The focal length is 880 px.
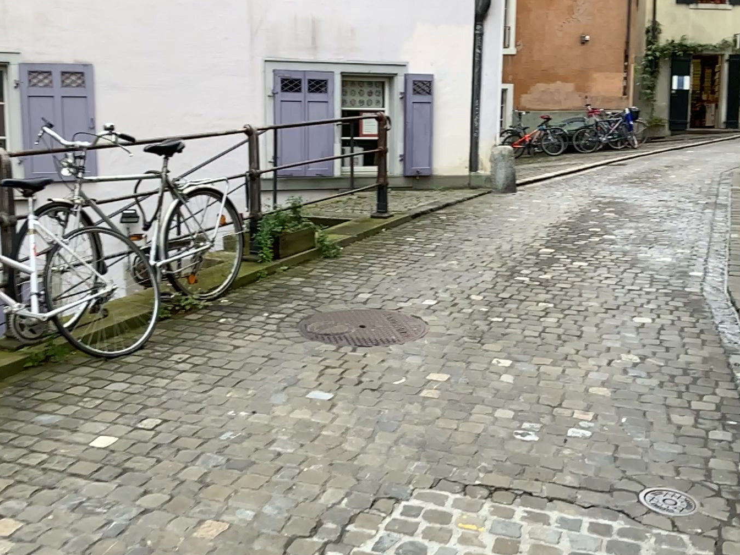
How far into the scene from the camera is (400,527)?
272 centimetres

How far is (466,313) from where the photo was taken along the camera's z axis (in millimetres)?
5000

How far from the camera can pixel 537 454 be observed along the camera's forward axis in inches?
128

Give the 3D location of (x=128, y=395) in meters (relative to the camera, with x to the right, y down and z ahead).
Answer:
(-1.03, 0.50, 3.72)

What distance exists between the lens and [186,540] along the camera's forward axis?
2630 mm

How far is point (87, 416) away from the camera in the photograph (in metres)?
3.50

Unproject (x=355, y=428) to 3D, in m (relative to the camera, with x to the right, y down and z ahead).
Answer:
(-0.06, 0.58, 3.43)

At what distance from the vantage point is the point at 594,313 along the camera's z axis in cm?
500

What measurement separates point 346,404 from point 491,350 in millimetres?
1000

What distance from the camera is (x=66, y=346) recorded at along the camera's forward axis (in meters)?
4.30

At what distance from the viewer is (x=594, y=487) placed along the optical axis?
301 cm

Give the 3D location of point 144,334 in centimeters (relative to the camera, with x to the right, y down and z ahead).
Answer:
(-116, 29, 451)

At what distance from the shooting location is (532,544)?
2.65m
